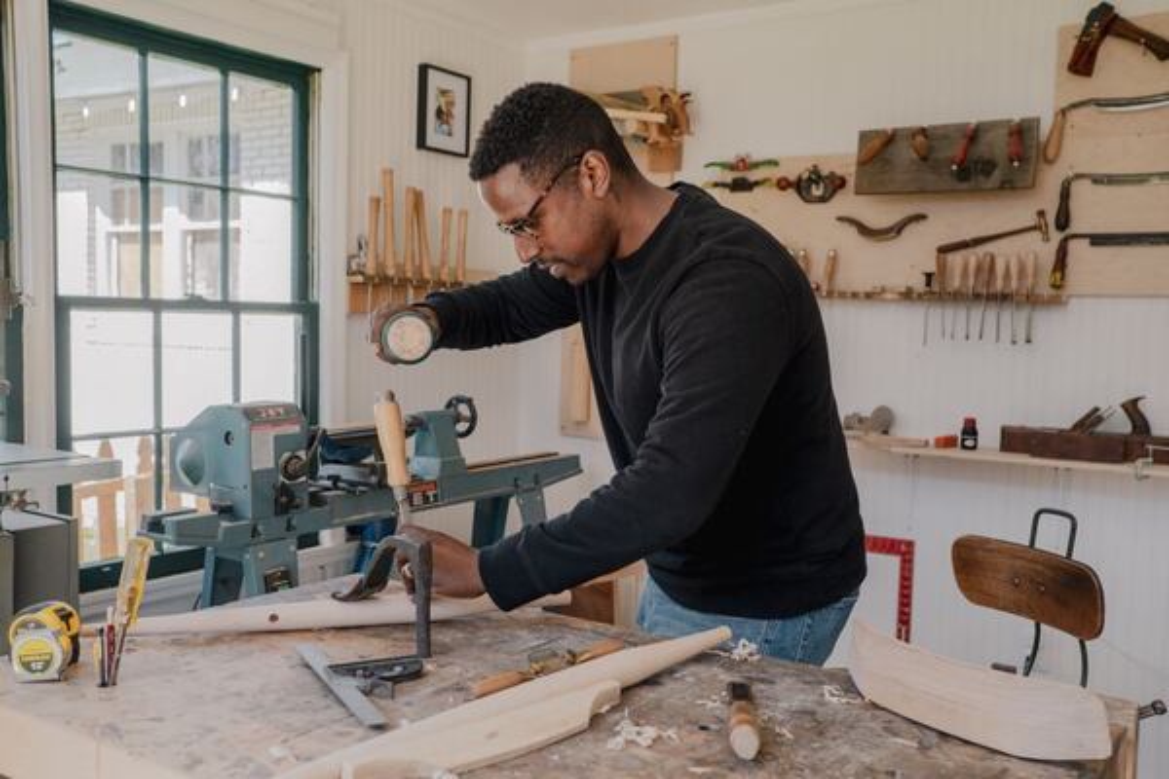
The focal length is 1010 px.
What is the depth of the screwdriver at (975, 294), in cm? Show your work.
Edge pixels: (978, 256), (978, 339)
Physical size across the view: about 30.0 cm
Apparent size = 339 - 256 = 83 px
Distance = focal length * physical size / apparent size = 1010 * 30.0 / 83 = 365.1 cm
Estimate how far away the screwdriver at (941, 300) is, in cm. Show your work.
Edge pixels: (941, 254), (940, 337)
Physical size across the view: about 30.5 cm
Apparent size = sqrt((941 - 940)^2 + (337 - 254)^2) = 83 px
Distance = focal length * physical size / apparent size = 1010 * 30.5 / 83 = 371.1 cm
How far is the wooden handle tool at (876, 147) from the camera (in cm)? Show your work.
Edge pixels: (857, 163), (892, 128)
Physical size across the view: about 18.7 cm
Apparent size = sqrt((892 - 857)^2 + (163 - 128)^2) = 49 px
Distance = focal length * physical size / apparent size = 1010 * 18.7 / 49 = 385.4 cm
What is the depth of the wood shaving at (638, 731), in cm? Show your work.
Edge pixels: (608, 740), (678, 740)
Physical size across the view: about 8.1 cm
Apparent size = 678 - 608 = 70 px
Distance = focal length * physical size / apparent size = 1010 * 8.1 / 70 = 116.9 cm
